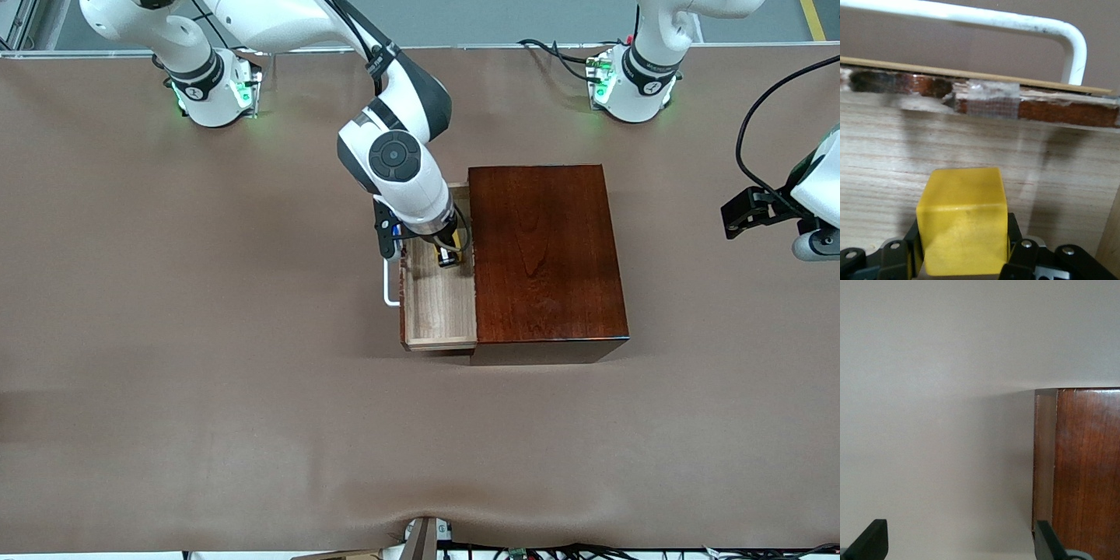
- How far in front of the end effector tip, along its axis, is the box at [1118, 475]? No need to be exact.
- Around 20 cm forward.
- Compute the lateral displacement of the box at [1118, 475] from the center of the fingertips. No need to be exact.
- Looks like 22 cm right.
